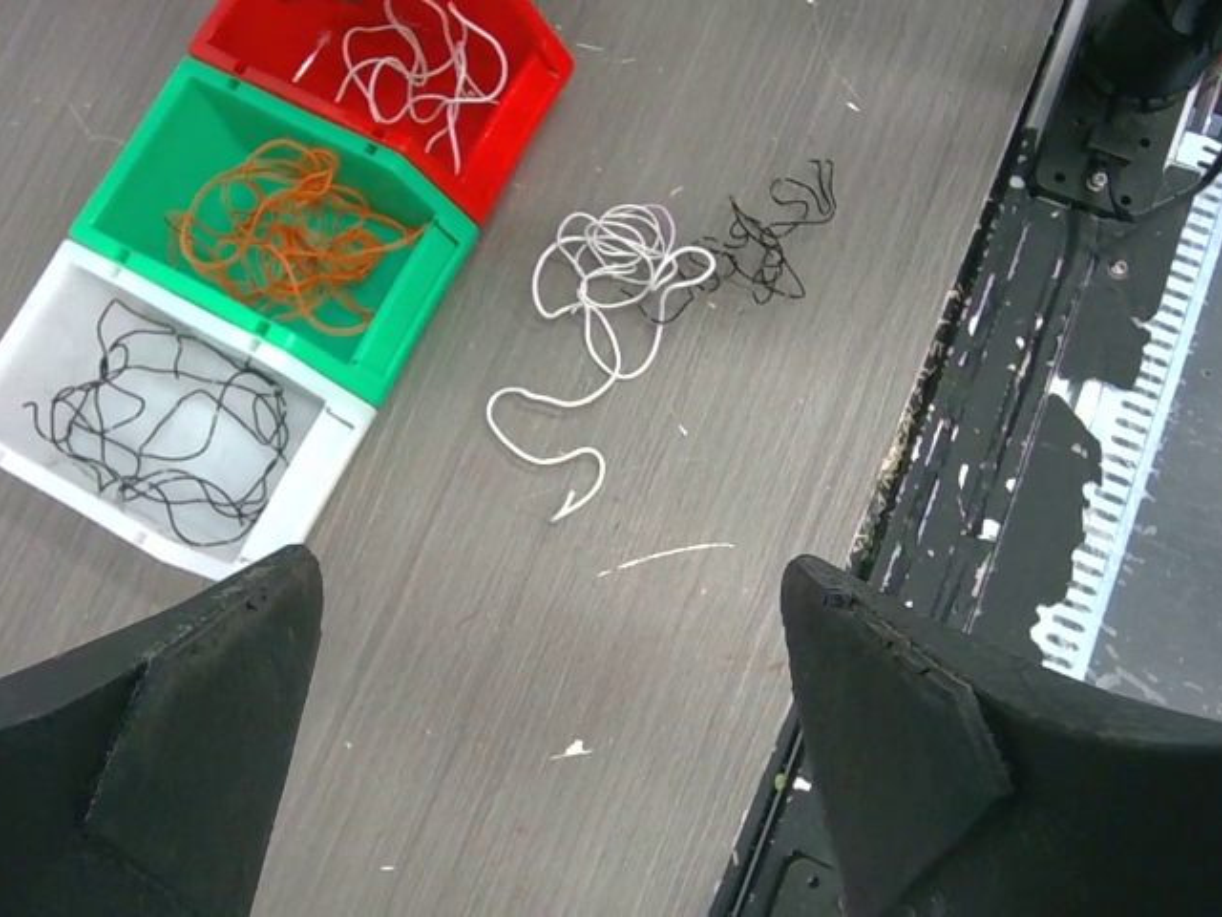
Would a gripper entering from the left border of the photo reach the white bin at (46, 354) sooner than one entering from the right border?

yes

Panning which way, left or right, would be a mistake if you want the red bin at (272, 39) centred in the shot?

right

